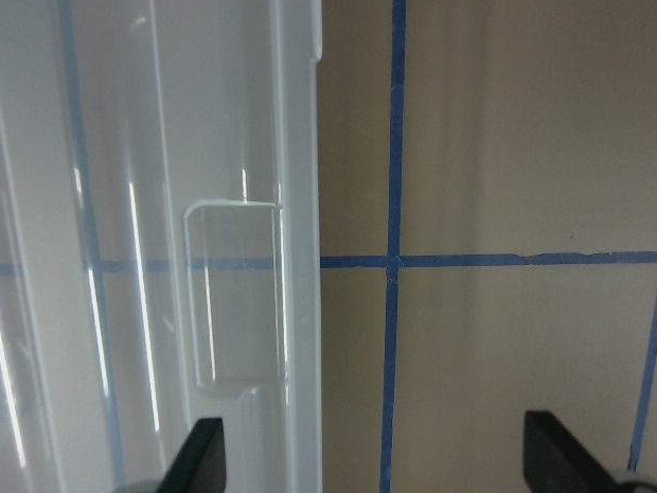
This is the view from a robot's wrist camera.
> Estimate how far from the lens point (363, 162) is. Use inches. No need to be exact. Answer in JSON.
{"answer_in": 15}
> Point (485, 440) — depth (inches)? No need to be exact. Answer in JSON.
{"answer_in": 18}
> Find the distance between point (350, 137) and the camera. Use inches. No need to be exact. Answer in JSON.
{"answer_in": 15}
